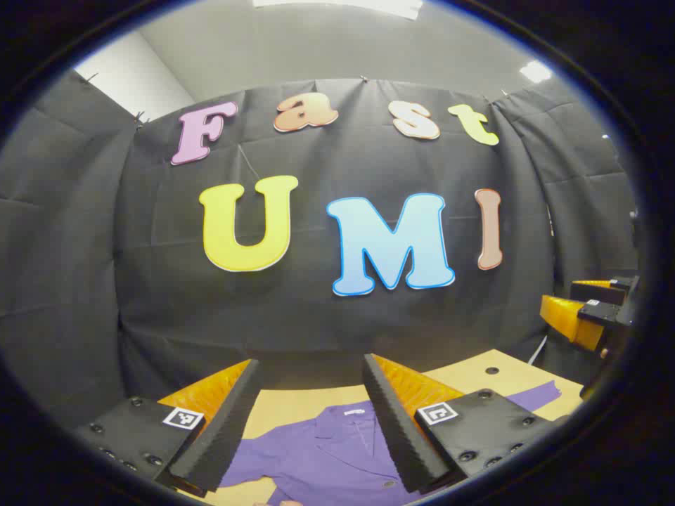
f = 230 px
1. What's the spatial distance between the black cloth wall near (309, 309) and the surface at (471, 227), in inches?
24.9 in
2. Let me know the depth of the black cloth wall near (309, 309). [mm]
614 mm
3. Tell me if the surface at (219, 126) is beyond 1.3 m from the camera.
No
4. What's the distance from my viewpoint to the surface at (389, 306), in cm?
63.6 cm
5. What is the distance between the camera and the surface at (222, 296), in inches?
23.5 in
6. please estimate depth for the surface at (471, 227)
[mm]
693 mm
